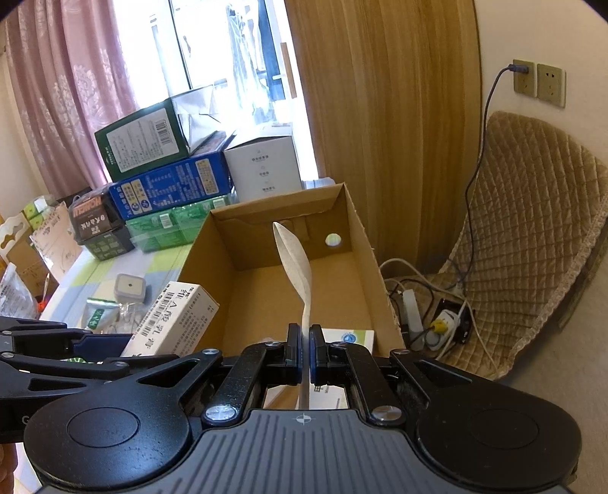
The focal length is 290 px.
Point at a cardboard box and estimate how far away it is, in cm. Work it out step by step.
Pixel: (260, 155)
Edges: (228, 168), (296, 154)
Apparent span = √((296 − 228)² + (168 − 154)²) = 69 px
Actual span ≈ 12.9 cm
Distance = focal length × actual span ÷ apparent span = 290 × 12.9 ÷ 69 = 54.2 cm
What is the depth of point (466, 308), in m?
0.658
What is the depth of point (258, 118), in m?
1.869
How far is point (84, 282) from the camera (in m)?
0.570
